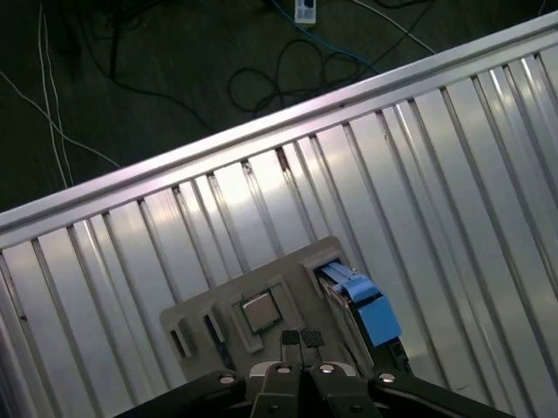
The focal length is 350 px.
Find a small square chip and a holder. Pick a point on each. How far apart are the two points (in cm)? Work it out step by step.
Small square chip: at (257, 310), depth ≈ 35.6 cm
Holder: at (219, 314), depth ≈ 36.0 cm
Gap in the image plane ≈ 4.1 cm
Depth gap = 36.0 - 35.6 = 0.4 cm
Total distance = √(gap in the image plane² + depth gap²) = √(4.1² + 0.4²) = 4.1 cm
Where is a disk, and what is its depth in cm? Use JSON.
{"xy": [359, 305], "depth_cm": 22.1}
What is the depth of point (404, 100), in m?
0.389
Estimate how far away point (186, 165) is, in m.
0.385
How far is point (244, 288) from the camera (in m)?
0.364
